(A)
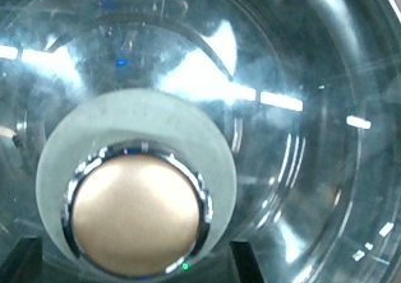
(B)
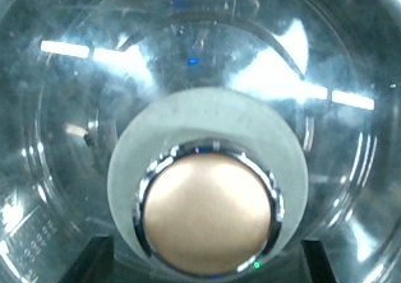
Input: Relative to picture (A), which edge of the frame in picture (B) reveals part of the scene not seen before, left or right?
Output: left
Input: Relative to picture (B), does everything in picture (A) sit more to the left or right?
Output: left
